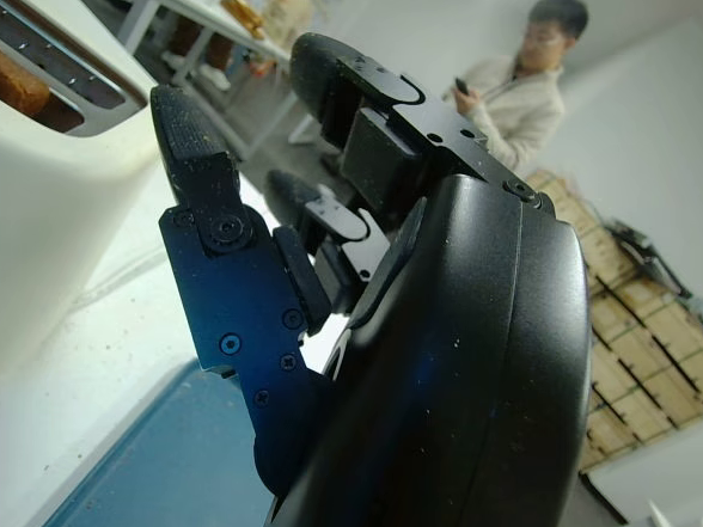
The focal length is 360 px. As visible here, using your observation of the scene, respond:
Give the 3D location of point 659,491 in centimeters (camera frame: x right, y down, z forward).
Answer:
(225.0, 166.9, 266.9)

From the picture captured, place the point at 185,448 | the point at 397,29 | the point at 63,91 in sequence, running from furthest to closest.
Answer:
the point at 397,29, the point at 185,448, the point at 63,91

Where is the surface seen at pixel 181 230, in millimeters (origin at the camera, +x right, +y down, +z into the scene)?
(-36, -7, 75)

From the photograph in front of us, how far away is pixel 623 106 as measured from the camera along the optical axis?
264.7 centimetres

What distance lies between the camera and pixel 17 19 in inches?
6.14

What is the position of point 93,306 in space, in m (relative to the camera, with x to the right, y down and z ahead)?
(-0.191, 0.032, 0.256)

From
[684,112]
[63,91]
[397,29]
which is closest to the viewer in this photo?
[63,91]

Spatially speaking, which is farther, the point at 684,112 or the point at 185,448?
the point at 684,112

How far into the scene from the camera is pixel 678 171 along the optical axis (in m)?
2.609

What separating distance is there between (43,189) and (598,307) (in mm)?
3245

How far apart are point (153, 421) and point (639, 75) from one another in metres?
3.519

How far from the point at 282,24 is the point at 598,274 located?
2657 mm

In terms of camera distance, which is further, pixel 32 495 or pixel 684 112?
pixel 684 112

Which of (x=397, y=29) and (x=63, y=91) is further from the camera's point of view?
(x=397, y=29)

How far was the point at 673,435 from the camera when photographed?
8.657ft

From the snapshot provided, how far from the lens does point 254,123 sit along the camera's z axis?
2795 mm

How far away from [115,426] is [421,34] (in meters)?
3.470

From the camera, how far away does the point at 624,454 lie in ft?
8.986

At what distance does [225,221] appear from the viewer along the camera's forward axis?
77 mm

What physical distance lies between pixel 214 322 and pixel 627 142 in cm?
340.9

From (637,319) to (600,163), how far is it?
3.817 feet

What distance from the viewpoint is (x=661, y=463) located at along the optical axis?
2.656 metres

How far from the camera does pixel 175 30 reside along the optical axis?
1794 millimetres
